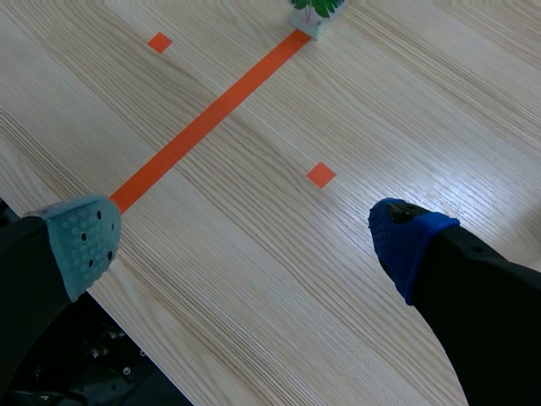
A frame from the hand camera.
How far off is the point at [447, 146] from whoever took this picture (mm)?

About 317 millimetres.

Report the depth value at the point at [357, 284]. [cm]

Maybe 27.8 centimetres.

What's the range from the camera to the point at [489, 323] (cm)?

The depth is 7.0 centimetres.

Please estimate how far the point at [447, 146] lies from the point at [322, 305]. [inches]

It's about 7.6 inches.

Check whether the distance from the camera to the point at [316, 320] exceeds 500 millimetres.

nope

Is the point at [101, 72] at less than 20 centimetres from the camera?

nope

